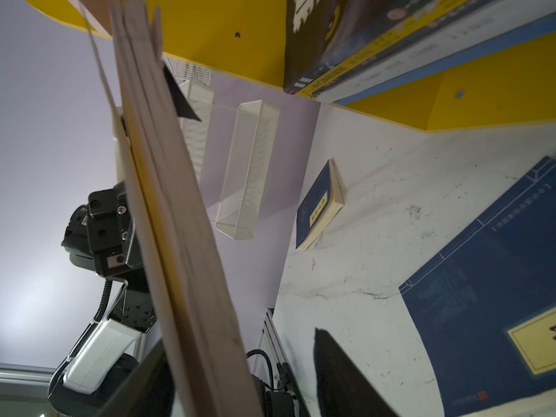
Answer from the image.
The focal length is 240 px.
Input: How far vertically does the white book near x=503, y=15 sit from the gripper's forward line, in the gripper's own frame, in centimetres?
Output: Up: 11 cm.
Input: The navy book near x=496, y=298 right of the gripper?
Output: Yes.
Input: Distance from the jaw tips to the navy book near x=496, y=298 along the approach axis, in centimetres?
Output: 8 cm.
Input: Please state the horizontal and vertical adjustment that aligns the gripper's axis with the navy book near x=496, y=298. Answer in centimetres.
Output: Right: 22 cm, down: 7 cm.
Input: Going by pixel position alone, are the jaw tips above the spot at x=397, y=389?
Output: Yes.
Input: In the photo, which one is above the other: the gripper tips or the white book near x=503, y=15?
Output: The white book near x=503, y=15.
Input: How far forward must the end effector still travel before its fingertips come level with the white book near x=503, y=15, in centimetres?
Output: 7 cm.
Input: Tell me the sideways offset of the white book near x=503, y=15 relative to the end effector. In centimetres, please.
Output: Right: 12 cm.
